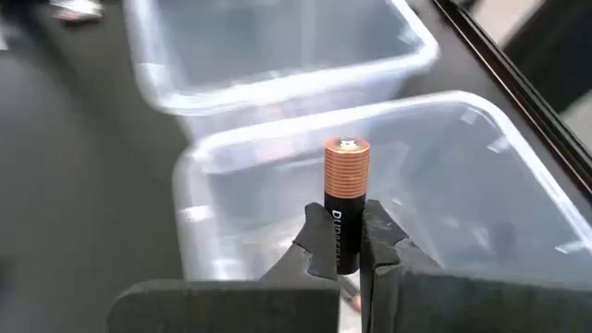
Prompt: Which is the more faraway one, the spot at pixel column 128, row 259 or the spot at pixel column 304, row 136?
Response: The spot at pixel column 128, row 259

Prompt: Tell me the distance from the viewpoint to the spot at pixel column 80, row 66.
Response: ~42.5 centimeters

Prompt: What's the distance to the spot at pixel column 384, row 144 from the camera position?
Response: ~25.9 centimeters

